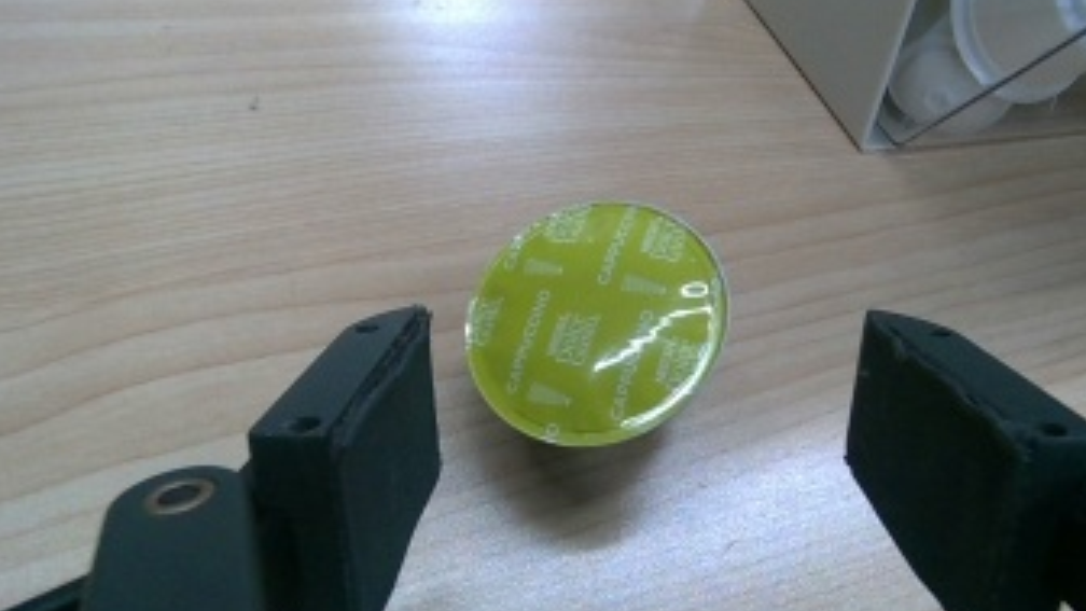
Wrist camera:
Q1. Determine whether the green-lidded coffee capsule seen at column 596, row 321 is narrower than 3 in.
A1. Yes.

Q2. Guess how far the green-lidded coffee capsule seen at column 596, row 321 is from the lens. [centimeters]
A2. Approximately 13.1 cm.

